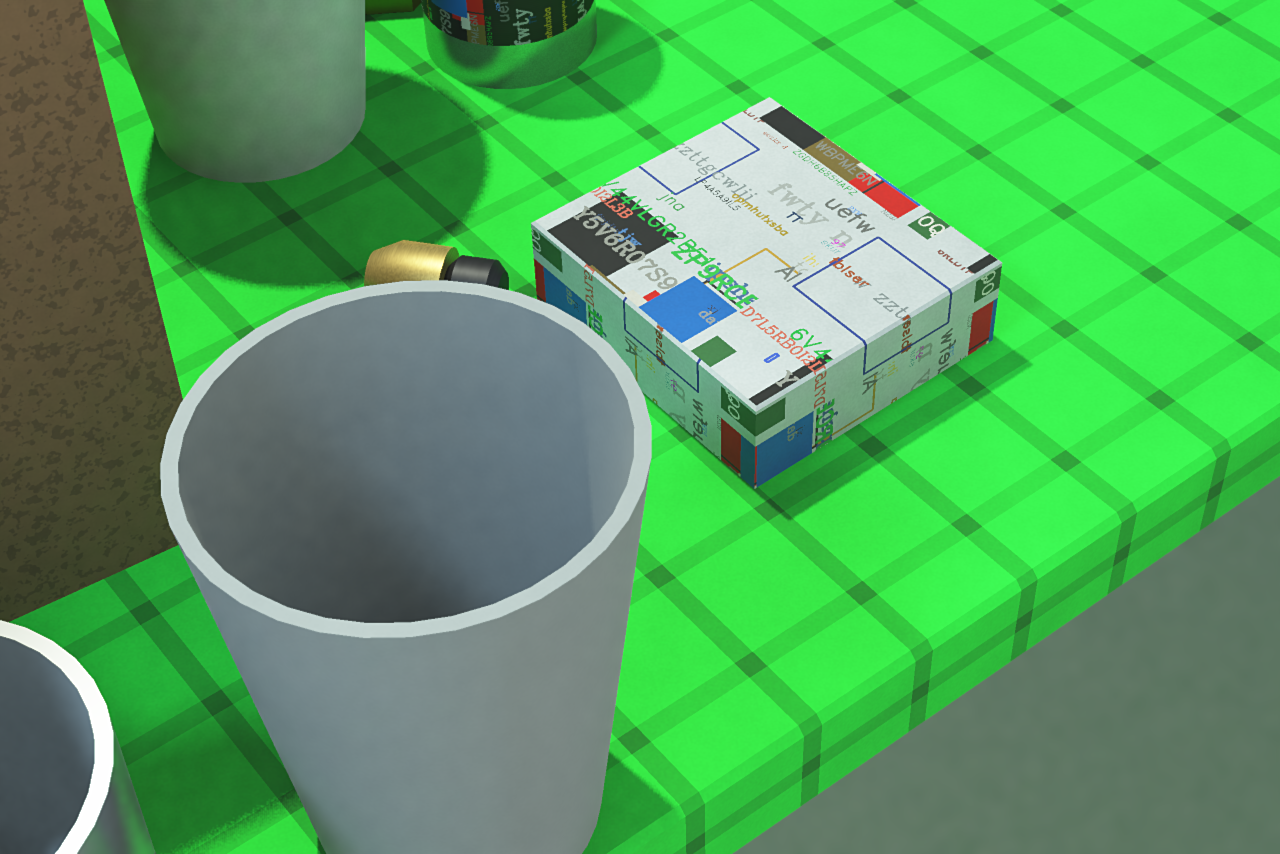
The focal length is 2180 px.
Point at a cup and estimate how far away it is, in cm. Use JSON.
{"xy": [415, 518], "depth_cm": 43.7}
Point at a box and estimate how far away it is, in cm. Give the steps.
Position in the image: (767, 286)
Edge pixels: (638, 167), (901, 396)
Size in the image = √((901 − 638)² + (396 − 167)²) = 349 px
Actual size ≈ 8.9 cm
Depth = focal length × actual size / size in the image = 2180 × 8.9 / 349 = 55.6 cm
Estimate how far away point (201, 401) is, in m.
0.385
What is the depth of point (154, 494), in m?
0.487
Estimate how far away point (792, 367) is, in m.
0.498
